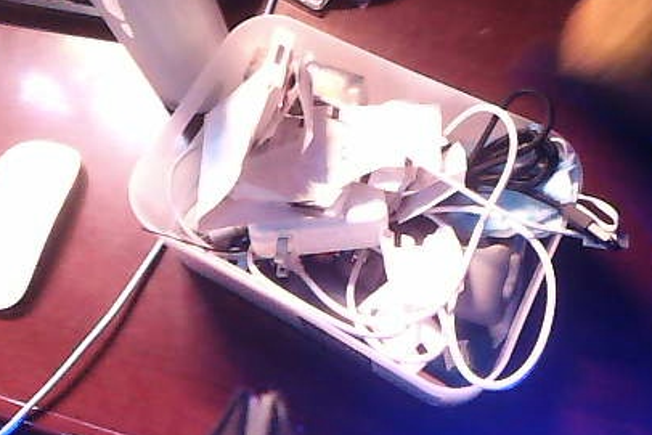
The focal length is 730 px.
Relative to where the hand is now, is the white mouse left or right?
left
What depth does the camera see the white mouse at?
48.3cm
